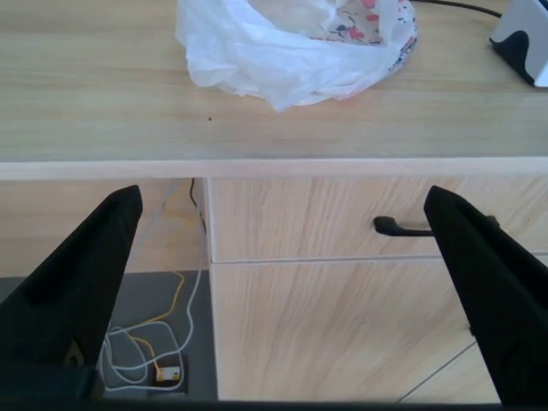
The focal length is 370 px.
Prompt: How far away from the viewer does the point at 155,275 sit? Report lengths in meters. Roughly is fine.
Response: 1.24

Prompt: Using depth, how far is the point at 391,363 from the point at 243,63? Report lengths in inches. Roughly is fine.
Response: 25

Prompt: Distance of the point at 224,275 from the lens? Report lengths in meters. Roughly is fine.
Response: 0.41

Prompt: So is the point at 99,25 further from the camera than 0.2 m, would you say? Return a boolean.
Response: true

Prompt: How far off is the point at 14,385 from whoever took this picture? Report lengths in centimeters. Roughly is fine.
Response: 6

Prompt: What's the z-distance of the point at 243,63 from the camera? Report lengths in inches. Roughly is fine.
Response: 11

